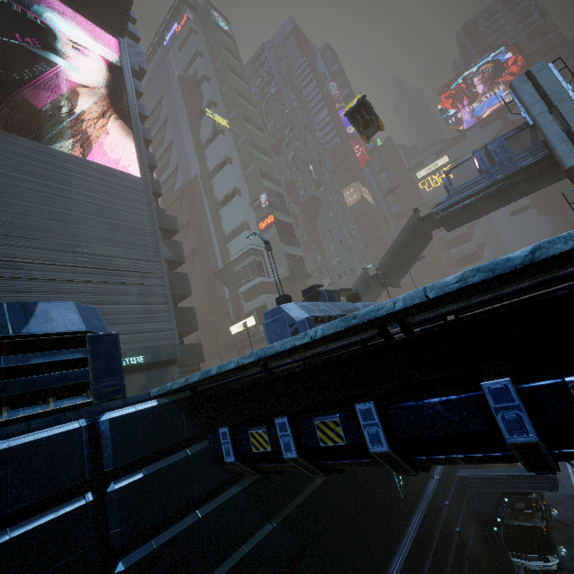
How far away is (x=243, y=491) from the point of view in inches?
213

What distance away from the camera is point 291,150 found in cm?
5991

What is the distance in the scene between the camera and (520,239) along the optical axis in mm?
73062

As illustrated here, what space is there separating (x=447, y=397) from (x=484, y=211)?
1155 inches

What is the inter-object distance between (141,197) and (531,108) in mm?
28583

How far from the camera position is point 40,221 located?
1471cm

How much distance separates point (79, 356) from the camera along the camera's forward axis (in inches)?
185

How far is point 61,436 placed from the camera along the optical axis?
12.5 ft

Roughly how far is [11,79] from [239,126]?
28.4 metres

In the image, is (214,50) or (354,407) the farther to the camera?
(214,50)

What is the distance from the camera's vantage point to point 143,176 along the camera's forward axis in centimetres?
2081

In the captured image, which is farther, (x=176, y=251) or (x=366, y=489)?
(x=176, y=251)

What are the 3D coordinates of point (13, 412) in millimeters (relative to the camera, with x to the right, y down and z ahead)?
(-3727, 1702, 3904)

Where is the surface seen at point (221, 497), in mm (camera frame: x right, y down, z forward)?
(-1161, 3756, 5125)

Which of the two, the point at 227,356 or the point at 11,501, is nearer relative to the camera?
the point at 11,501

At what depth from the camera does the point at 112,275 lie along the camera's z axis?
16359 mm

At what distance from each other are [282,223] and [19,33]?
40135 mm

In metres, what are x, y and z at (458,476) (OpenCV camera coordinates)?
(8.21, 9.07, 13.72)

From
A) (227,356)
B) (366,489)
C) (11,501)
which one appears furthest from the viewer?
(227,356)

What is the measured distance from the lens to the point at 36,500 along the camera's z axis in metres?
3.44

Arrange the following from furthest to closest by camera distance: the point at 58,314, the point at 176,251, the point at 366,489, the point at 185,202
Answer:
the point at 185,202, the point at 176,251, the point at 366,489, the point at 58,314

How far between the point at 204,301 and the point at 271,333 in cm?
3869

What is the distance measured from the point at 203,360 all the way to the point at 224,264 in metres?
24.6
